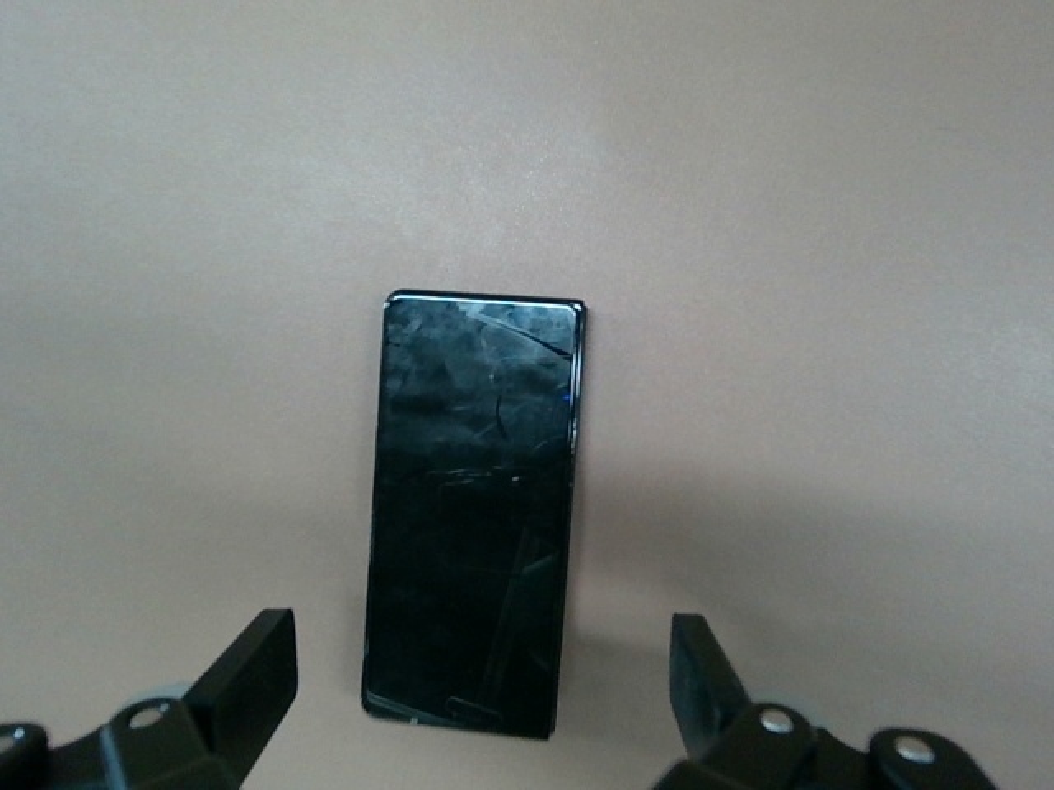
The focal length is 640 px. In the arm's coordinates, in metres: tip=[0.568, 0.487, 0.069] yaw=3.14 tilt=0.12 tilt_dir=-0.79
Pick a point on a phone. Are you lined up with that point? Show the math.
Phone: pixel (481, 371)
Going straight down, the gripper lands at: (514, 557)
Gap right in the picture ≈ -0.011 m
Gap up in the picture ≈ 0.067 m
Picture right, in the arm's axes = (cos(yaw), sin(yaw)) = (cos(3.14), sin(3.14)) = (-1.000, 0.002)
Picture up, in the arm's axes = (-sin(yaw), cos(yaw)) = (-0.002, -1.000)
Move = gap right × picture right + gap up × picture up = -0.011 × (-1.000, 0.002) + 0.067 × (-0.002, -1.000) = (0.011, -0.067) m
Goal = tip + move = (0.568, 0.487) + (0.011, -0.067) = (0.579, 0.420) m
Distance to move = √(0.011² + (-0.067)²) = 0.068 m
Lined up (within 0.02 m)? 0.068 ≥ 0.02, so no
